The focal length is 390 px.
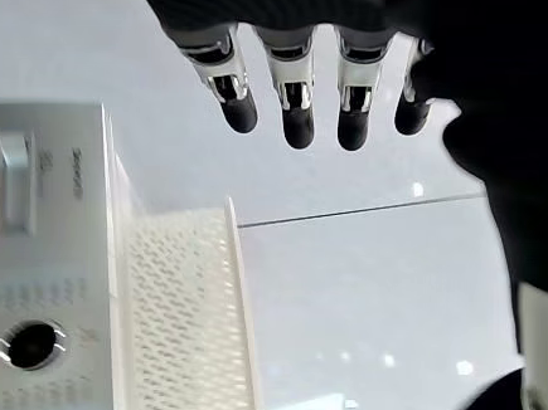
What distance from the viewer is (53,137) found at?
0.451m

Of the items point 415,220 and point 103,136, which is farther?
point 415,220

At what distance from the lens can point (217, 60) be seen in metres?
0.129

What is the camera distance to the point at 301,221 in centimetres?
86.7

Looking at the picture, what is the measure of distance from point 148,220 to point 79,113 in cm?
13.9

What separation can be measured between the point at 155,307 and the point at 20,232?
154mm

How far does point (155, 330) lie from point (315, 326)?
395 mm

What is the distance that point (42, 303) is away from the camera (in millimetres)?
404

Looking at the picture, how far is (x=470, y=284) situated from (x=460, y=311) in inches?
2.61

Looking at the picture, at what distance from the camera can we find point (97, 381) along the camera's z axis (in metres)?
0.396

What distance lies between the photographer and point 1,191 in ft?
1.395

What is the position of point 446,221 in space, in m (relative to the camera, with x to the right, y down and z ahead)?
(0.403, 0.041, 0.873)

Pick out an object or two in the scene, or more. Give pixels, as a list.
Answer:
- white perforated basket (182, 341)

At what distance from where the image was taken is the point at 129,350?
46.9cm

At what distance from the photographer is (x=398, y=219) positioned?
34.14 inches

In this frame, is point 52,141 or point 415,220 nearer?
point 52,141

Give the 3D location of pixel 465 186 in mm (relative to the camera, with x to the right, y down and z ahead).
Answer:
(481, -45, 932)

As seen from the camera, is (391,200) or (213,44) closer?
(213,44)
